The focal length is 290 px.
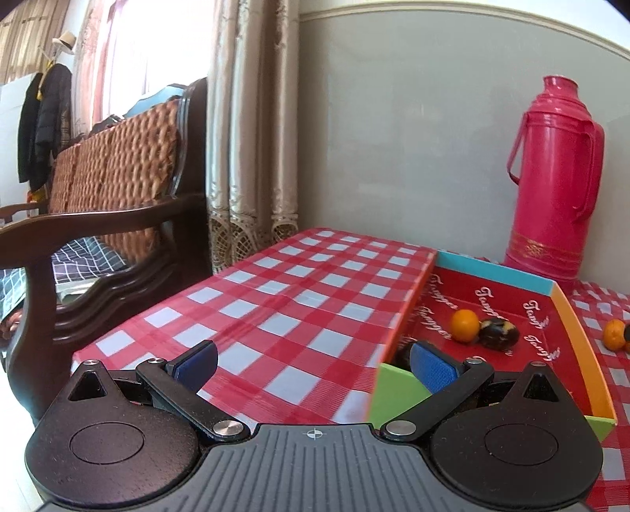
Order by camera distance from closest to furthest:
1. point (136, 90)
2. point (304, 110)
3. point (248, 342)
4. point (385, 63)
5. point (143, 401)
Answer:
point (143, 401) → point (248, 342) → point (385, 63) → point (304, 110) → point (136, 90)

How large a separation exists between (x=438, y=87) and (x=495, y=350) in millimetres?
462

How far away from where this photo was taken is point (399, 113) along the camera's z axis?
0.48 meters

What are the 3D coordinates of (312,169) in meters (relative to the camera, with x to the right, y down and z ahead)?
(-0.007, -0.218, 0.606)

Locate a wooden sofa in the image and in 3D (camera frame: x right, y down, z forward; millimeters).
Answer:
[131,221], at (-346, -94, 474)

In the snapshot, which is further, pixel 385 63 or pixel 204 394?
pixel 385 63

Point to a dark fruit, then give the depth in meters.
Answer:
(498, 334), 0.211 meters

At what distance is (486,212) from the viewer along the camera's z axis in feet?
1.52

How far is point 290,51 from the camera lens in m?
0.47

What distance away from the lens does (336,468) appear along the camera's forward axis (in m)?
0.05

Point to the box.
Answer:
[571,315]

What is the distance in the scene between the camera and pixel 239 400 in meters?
0.18

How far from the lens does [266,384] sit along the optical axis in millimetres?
194

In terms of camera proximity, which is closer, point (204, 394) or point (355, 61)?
point (204, 394)

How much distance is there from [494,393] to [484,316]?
9.37 inches

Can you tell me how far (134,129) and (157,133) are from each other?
16.2 cm

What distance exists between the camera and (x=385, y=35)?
432 mm

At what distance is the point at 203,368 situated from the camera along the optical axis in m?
0.11

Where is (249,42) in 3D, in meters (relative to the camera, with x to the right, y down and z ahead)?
(-0.126, -0.439, 0.429)

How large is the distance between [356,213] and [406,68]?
317 millimetres
